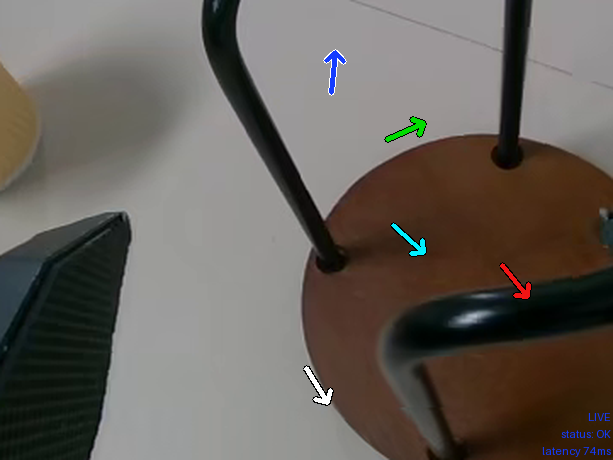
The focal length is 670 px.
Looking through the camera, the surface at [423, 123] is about twenty-four centimetres away.
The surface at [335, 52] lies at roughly twenty-six centimetres from the camera.
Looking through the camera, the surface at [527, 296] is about seven centimetres away.
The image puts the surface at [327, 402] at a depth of twenty centimetres.
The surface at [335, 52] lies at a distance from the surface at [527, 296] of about twenty centimetres.
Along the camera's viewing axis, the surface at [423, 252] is twenty-one centimetres out.
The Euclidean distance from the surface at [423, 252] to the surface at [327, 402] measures five centimetres.
